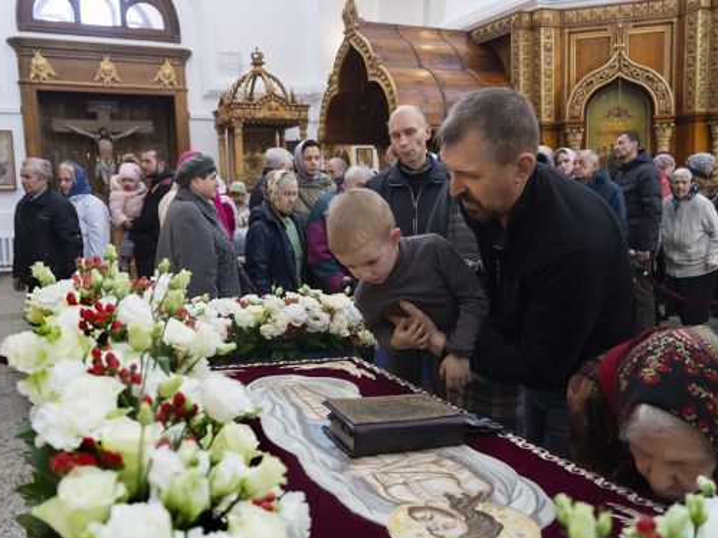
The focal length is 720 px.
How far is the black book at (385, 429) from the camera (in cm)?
160.4
